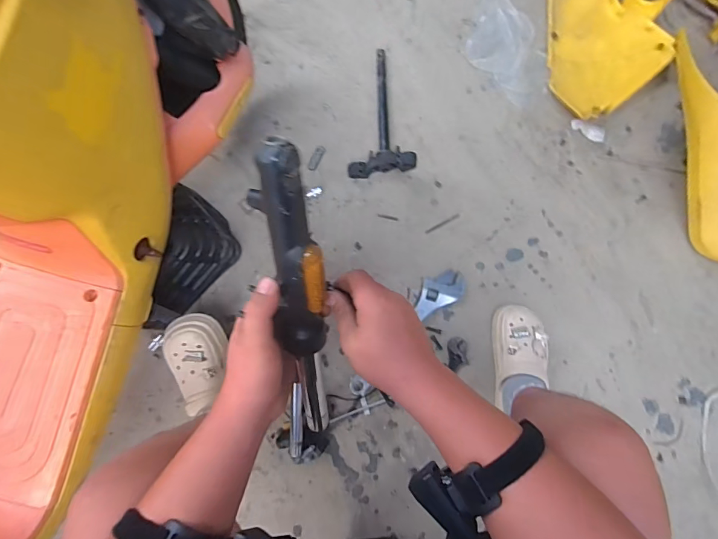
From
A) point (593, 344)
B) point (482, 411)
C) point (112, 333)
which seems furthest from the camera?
point (593, 344)

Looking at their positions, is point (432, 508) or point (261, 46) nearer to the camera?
point (432, 508)

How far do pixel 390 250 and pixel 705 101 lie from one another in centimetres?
76.7

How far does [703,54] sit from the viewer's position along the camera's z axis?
1043 mm

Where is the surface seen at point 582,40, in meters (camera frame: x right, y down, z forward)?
(0.615, -0.625, 1.062)

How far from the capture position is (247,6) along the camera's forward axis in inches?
46.84

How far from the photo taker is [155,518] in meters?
0.328

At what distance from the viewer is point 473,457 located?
0.325 metres

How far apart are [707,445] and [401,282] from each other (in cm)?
73.8

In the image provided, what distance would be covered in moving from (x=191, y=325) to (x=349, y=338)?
1.657 ft

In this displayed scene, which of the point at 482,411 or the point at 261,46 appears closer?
the point at 482,411

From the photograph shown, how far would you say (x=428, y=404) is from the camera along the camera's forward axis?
1.131ft

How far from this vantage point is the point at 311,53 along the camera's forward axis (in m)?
1.134

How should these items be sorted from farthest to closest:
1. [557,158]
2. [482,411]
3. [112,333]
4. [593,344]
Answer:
1. [557,158]
2. [593,344]
3. [112,333]
4. [482,411]

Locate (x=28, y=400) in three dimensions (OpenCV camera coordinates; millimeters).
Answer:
(-498, 200, 660)

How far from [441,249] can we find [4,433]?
84.0 centimetres

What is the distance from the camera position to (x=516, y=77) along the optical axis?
1035 millimetres

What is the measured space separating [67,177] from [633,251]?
1086 millimetres

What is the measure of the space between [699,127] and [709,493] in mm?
769

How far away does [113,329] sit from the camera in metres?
0.690

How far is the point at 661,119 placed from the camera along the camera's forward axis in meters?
0.975

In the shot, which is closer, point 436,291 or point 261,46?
point 436,291

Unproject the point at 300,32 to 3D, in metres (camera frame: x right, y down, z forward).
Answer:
(-0.160, -0.669, 1.162)
